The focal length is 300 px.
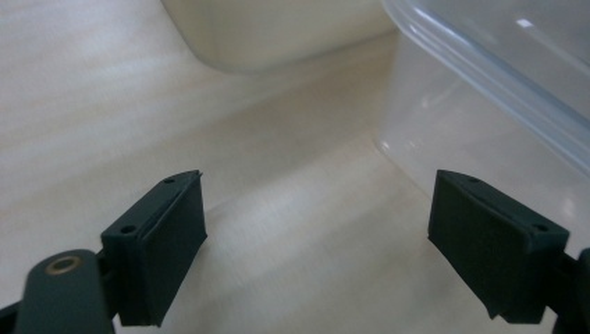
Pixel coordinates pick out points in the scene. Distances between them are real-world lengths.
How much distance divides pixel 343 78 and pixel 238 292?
0.110 meters

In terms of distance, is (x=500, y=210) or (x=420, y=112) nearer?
(x=500, y=210)

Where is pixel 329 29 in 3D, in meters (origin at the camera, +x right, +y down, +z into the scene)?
(0.016, -0.066, 0.144)

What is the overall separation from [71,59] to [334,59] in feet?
0.411

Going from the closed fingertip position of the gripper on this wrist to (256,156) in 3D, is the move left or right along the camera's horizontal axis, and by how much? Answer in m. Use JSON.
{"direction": "left", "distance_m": 0.026}

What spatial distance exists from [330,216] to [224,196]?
0.041m

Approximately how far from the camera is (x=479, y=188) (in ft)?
0.269

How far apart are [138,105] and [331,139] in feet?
0.281

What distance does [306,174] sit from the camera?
0.125 m

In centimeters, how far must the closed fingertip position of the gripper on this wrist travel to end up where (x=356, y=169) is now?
2.4

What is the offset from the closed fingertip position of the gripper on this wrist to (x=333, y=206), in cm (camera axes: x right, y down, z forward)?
(0.5, 0.8, 0.6)

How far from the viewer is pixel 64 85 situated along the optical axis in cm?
13.0

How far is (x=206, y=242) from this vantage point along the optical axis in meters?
0.107

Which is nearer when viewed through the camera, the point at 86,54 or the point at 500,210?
the point at 500,210

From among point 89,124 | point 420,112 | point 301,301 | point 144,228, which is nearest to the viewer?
point 144,228

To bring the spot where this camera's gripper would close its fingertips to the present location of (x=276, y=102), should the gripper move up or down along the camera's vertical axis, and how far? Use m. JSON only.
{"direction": "up", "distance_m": 0.038}

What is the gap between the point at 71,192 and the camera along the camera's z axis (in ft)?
0.359

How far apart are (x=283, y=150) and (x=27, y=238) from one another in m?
0.095

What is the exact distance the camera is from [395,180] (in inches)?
5.06

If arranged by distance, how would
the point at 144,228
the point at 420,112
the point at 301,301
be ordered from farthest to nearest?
the point at 420,112 > the point at 301,301 > the point at 144,228

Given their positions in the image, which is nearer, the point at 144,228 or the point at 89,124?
the point at 144,228

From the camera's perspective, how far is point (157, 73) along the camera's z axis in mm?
140

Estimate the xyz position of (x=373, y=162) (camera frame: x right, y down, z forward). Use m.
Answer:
(0.034, -0.002, 0.131)

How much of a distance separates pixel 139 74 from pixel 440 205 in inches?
5.35

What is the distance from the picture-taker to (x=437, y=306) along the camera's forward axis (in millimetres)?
106

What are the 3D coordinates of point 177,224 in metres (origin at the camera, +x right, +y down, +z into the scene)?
(-0.030, 0.015, 0.076)

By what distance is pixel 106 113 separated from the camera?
127 mm
